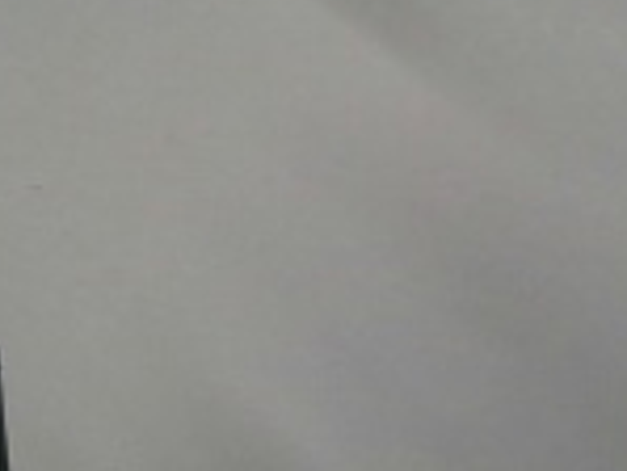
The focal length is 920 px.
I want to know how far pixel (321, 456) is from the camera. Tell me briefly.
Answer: The camera sees pixel (321, 456) at a depth of 6.3 inches.
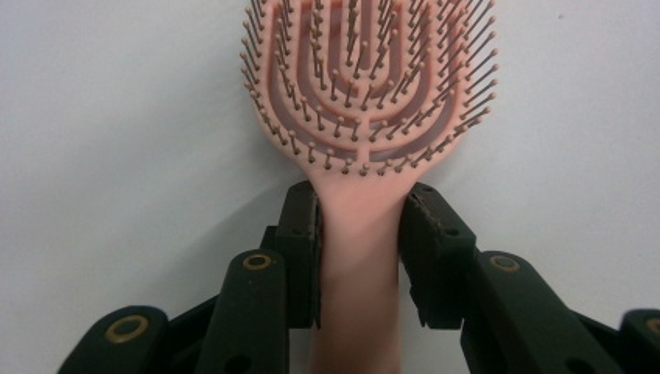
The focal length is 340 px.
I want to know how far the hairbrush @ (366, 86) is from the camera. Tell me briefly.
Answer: The camera sees the hairbrush @ (366, 86) at a depth of 3.5 inches.
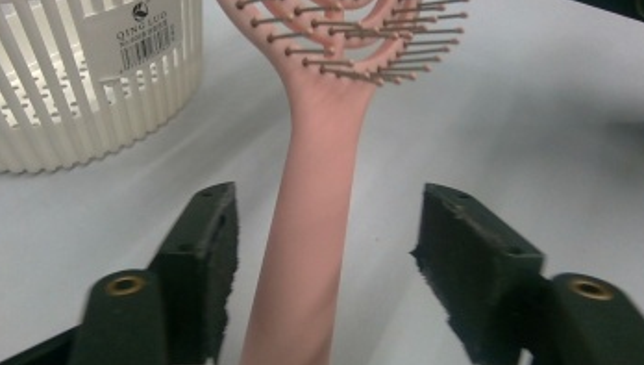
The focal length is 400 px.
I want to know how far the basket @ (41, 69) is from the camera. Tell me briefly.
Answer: The camera sees the basket @ (41, 69) at a depth of 5.7 inches.
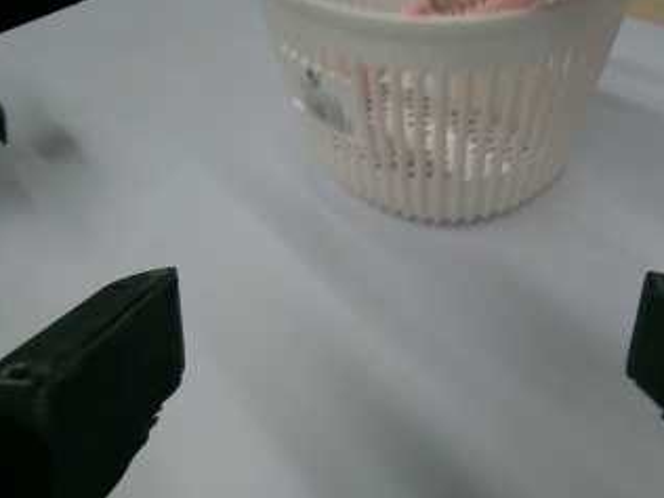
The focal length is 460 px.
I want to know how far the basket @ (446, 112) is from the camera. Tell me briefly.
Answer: The camera sees the basket @ (446, 112) at a depth of 6.3 inches.
